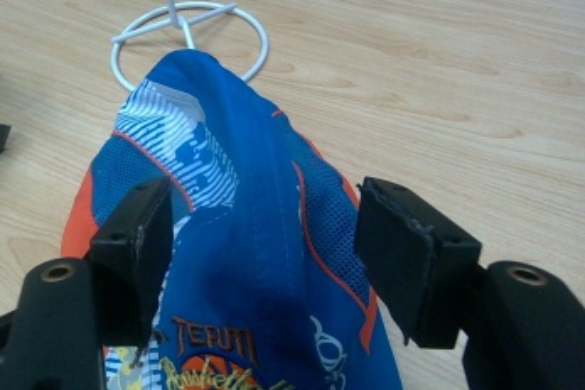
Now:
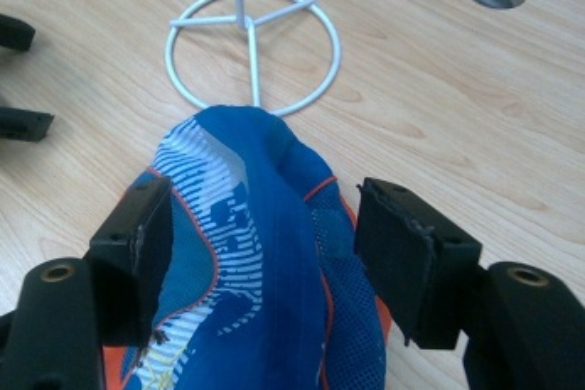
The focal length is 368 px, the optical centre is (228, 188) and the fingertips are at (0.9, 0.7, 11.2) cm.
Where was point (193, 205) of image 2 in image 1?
[158, 155]
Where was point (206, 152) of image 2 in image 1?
[163, 107]
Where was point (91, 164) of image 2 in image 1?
[54, 164]
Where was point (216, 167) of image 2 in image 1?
[175, 118]
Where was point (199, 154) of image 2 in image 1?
[157, 111]
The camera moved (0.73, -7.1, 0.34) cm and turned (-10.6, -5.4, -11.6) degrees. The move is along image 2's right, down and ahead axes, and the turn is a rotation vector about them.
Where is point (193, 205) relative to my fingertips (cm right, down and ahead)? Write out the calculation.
Same point in image 1: (158, 155)
Lens distortion: small
Without the rotation = (158, 155) rotated by (10.6, 5.4, 11.6) degrees = (207, 75)
Parallax in y = 75 − 205 = -130 px
Pixels from centre = 75 − 188 = -113 px
Depth = (focal length × move down − pixels from centre × move ahead) / parallax = (368 × (-7.1) − (-113) × 0.34) / (-130) = (-2612.8 − (-38.42)) / (-130) = -2574.38 / (-130) = 19.8 cm
Right of the camera = (x − centre x) × depth / focal length = (193 − 228) × 19.8 / 368 = -1.9 cm
Down from the camera = (y − centre y) × depth / focal length = (205 − 188) × 19.8 / 368 = 0.9 cm
From the fingertips = (right, down, depth) − fingertips = (-1.9, 0.9, 19.8) − (0.9, 0.7, 11.2) = (-2.8, 0.2, 8.6) cm
Would closing now pinch that exact spot? no
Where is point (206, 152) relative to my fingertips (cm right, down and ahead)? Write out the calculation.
Same point in image 1: (163, 107)
Lens distortion: small
Without the rotation = (163, 107) rotated by (10.6, 5.4, 11.6) degrees = (221, 25)
Parallax in y = 25 − 152 = -127 px
Pixels from centre = 25 − 188 = -163 px
Depth = (focal length × move down − pixels from centre × move ahead) / parallax = (368 × (-7.1) − (-163) × 0.34) / (-127) = (-2612.8 − (-55.42)) / (-127) = -2557.38 / (-127) = 20.1 cm
Right of the camera = (x − centre x) × depth / focal length = (206 − 228) × 20.1 / 368 = -1.2 cm
Down from the camera = (y − centre y) × depth / focal length = (152 − 188) × 20.1 / 368 = -2.0 cm
From the fingertips = (right, down, depth) − fingertips = (-1.2, -2.0, 20.1) − (0.9, 0.7, 11.2) = (-2.1, -2.7, 8.9) cm
Would closing now pinch that exact spot? no
